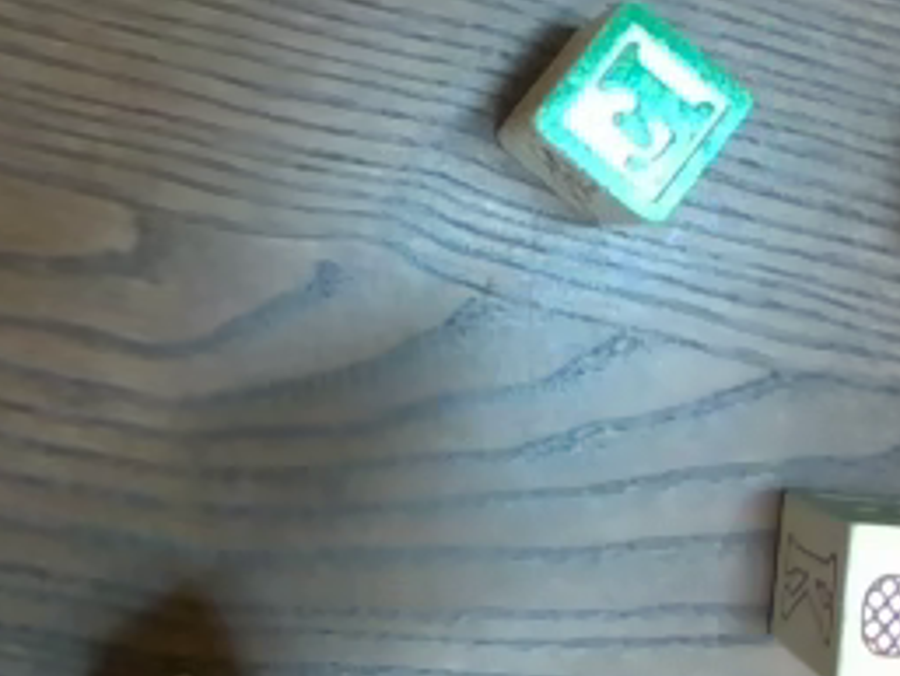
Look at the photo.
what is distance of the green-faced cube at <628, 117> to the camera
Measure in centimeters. 20.2
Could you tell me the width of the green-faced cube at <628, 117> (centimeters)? 3.3
